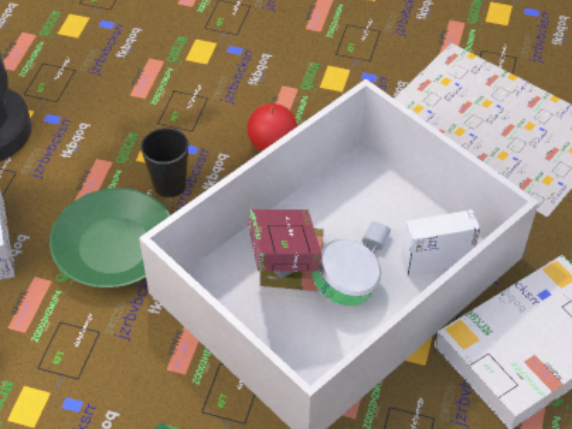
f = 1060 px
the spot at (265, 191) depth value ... 1.43m
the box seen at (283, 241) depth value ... 1.29m
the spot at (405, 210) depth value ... 1.47m
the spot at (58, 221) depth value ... 1.43m
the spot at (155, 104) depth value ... 1.60m
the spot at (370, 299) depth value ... 1.38m
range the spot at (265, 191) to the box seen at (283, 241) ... 0.15m
